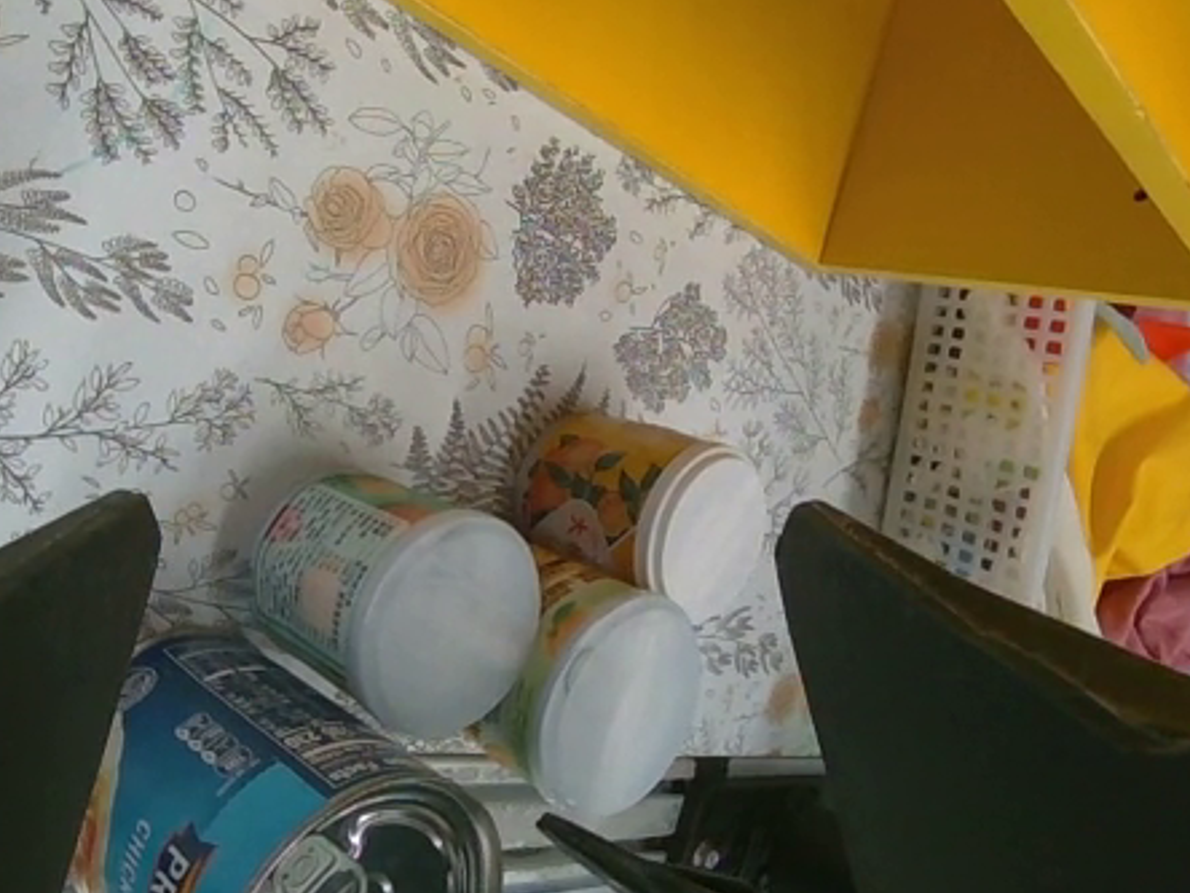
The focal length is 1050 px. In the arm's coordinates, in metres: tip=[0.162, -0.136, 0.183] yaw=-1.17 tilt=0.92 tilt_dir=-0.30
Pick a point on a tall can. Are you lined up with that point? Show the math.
Tall can: pixel (280, 870)
Spot straight below the gripper: (37, 351)
Error right in the picture ≈ 0.008 m
Error up in the picture ≈ -0.102 m
Picture right, in the arm's axes = (cos(yaw), sin(yaw)) = (cos(-1.17), sin(-1.17)) = (0.390, -0.921)
Picture up, in the arm's axes = (-sin(yaw), cos(yaw)) = (0.921, 0.390)
Move = error right * picture right + error up * picture up = 0.008 * (0.390, -0.921) + (-0.102) * (0.921, 0.390) = (-0.091, -0.047) m
New position = tip + move = (0.162, -0.136) + (-0.091, -0.047) = (0.071, -0.183) m
Distance to move = sqrt((-0.091)^2 + (-0.047)^2) = 0.102 m
Lined up (within 0.02 m)? 0.102 >= 0.02, so no
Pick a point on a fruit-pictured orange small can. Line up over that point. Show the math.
Fruit-pictured orange small can: pixel (655, 502)
Spot straight below the gripper: (37, 351)
Error right in the picture ≈ 0.178 m
Error up in the picture ≈ -0.064 m
Picture right, in the arm's axes = (cos(yaw), sin(yaw)) = (cos(-1.17), sin(-1.17)) = (0.390, -0.921)
Picture up, in the arm's axes = (-sin(yaw), cos(yaw)) = (0.921, 0.390)
Move = error right * picture right + error up * picture up = 0.178 * (0.390, -0.921) + (-0.064) * (0.921, 0.390) = (0.010, -0.189) m
New position = tip + move = (0.162, -0.136) + (0.010, -0.189) = (0.172, -0.325) m
Distance to move = sqrt(0.010^2 + (-0.189)^2) = 0.189 m
Lined up before the move (within 0.02 m)? 0.189 >= 0.02, so no
